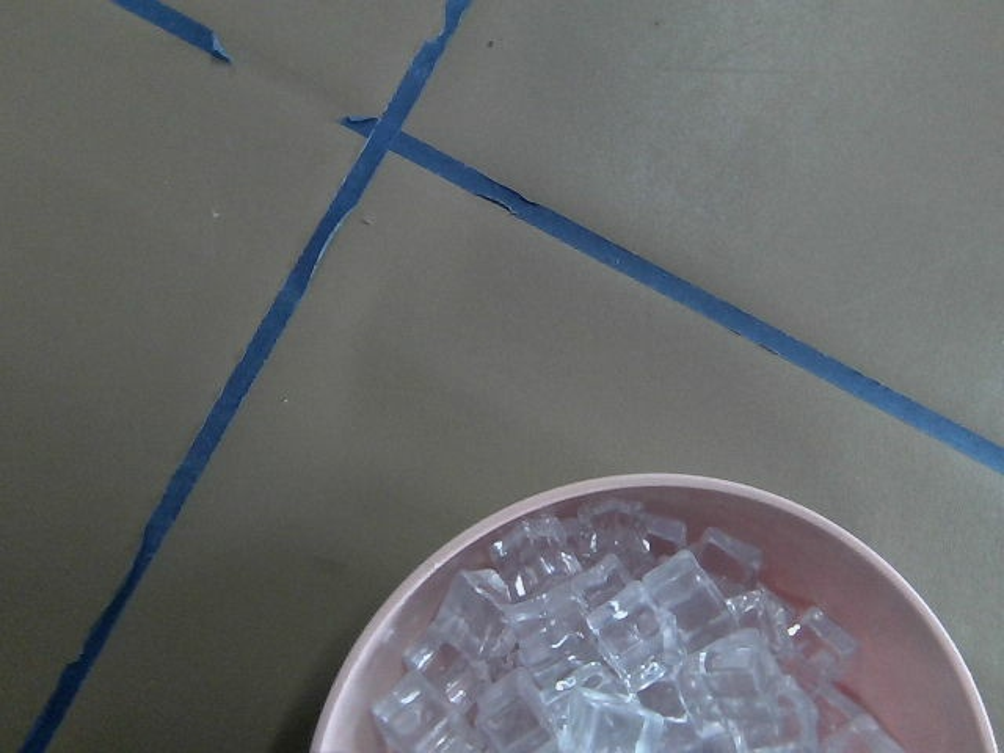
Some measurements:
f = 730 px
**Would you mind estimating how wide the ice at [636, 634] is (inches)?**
That'd be about 1.0 inches.

